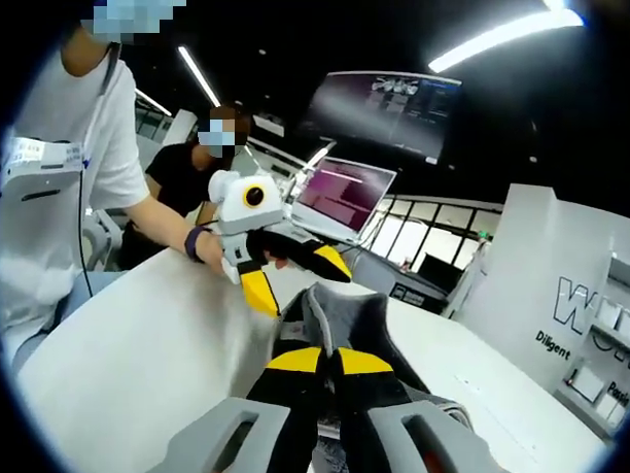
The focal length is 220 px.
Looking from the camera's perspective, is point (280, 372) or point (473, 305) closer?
point (280, 372)

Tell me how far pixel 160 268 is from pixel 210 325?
0.126 meters

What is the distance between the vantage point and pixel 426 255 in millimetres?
3958

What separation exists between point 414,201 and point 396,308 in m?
5.155

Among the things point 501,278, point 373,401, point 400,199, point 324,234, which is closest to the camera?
point 373,401

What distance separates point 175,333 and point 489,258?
3.035m

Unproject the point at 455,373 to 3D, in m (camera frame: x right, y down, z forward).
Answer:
(0.289, 0.280, 0.314)

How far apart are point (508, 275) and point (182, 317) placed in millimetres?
2909

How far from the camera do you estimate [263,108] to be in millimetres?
3708

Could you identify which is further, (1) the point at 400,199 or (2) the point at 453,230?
(1) the point at 400,199

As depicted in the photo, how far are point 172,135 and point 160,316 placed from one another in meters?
5.577

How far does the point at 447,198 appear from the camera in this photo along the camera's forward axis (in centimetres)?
404.6

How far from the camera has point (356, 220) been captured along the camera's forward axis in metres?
0.657

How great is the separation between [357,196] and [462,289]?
2279 millimetres

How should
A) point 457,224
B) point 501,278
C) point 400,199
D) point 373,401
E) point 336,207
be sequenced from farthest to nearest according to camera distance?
point 400,199 > point 457,224 > point 501,278 > point 336,207 > point 373,401

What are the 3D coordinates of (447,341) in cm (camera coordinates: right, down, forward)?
(40.0, 31.5, 51.6)

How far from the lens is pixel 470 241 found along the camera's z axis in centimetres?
326.3

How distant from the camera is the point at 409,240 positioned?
480.1 cm

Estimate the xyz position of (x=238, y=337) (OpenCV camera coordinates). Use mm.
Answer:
(-85, 109, 210)

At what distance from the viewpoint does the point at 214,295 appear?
268mm

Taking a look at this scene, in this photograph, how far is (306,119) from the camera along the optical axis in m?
0.865

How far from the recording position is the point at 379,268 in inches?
99.68
